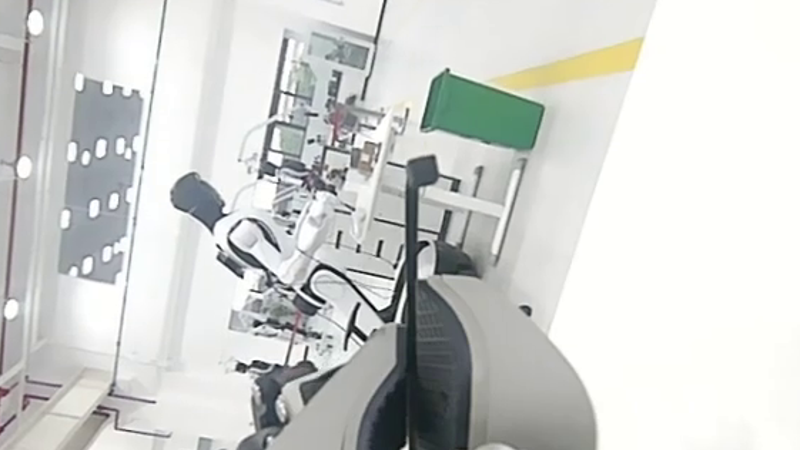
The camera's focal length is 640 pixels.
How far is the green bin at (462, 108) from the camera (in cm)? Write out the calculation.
Physical span ≈ 47.1 cm
Edges: (428, 99), (539, 122)
Apparent span = √((539 - 428)² + (122 - 99)²) = 113 px
Distance = focal length × physical span / apparent span = 640 × 47.1 / 113 = 266.8 cm
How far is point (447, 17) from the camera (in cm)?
476.6
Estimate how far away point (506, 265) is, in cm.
271.3
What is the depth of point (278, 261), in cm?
283.3
